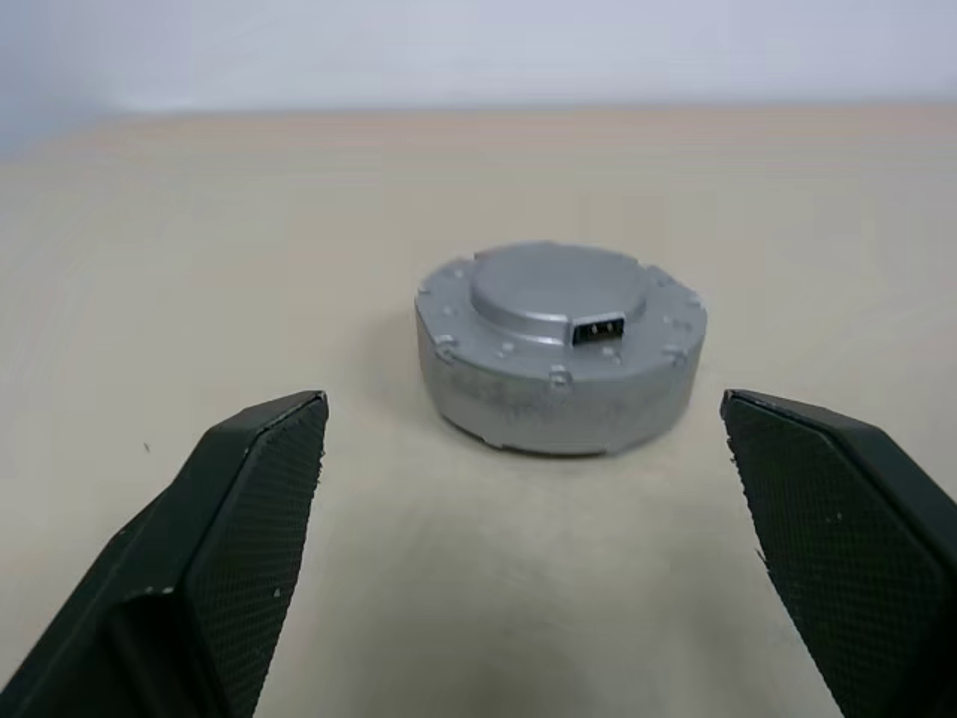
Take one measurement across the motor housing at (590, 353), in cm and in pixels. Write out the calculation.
Actual span ≈ 8.7 cm
Endpoints: (418, 331), (695, 367)
Span in pixels = √((695 - 418)² + (367 - 331)²) = 279 px
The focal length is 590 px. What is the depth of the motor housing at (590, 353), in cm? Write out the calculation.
Depth = focal length × actual span / span in pixels = 590 × 8.7 / 279 = 18.4 cm
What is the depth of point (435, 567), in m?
0.142
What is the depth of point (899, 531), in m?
0.061
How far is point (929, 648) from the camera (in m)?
0.058
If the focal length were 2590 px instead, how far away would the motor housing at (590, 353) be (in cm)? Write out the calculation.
Depth = focal length × actual span / span in pixels = 2590 × 8.7 / 279 = 80.8 cm
